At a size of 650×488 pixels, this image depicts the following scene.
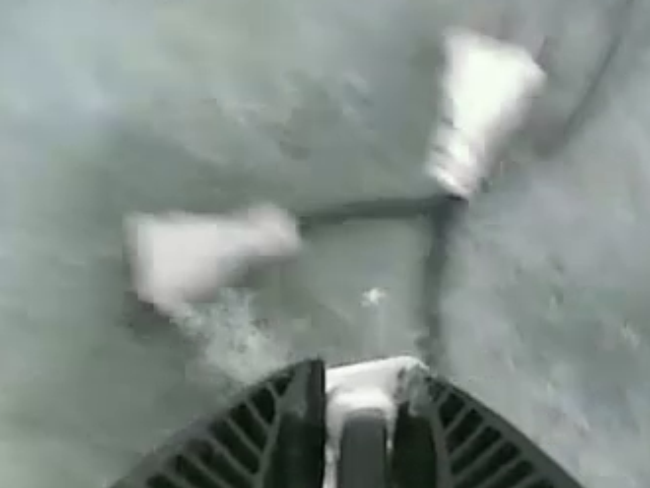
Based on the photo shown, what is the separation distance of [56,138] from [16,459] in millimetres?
86

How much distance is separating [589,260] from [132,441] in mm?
123

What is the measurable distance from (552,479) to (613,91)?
14.6cm

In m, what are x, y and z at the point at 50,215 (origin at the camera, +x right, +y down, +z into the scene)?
(-0.073, -0.008, 0.250)

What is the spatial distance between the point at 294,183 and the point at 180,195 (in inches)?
1.23

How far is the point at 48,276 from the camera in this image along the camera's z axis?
0.810 feet

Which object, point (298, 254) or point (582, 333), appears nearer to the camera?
point (582, 333)

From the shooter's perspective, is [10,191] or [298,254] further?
[10,191]

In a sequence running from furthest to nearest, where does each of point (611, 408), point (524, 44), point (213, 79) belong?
point (213, 79) > point (524, 44) > point (611, 408)

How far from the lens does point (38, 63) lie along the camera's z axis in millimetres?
261

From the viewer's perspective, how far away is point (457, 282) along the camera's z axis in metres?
0.22

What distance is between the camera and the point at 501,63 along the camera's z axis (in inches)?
8.93

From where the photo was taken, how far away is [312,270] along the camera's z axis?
22.9 cm

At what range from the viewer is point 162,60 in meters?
0.25

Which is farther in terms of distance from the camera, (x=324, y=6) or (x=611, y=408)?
(x=324, y=6)

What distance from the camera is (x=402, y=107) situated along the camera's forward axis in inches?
9.10

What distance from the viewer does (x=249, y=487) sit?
0.326 feet

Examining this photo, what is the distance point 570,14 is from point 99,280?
0.14m

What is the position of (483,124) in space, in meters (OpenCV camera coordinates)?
(0.041, -0.031, 0.225)

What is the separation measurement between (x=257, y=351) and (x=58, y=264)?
2.38 inches

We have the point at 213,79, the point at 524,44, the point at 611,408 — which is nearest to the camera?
the point at 611,408

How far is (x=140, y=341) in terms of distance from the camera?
0.778ft

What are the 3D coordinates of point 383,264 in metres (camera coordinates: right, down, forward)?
(0.015, 0.005, 0.225)
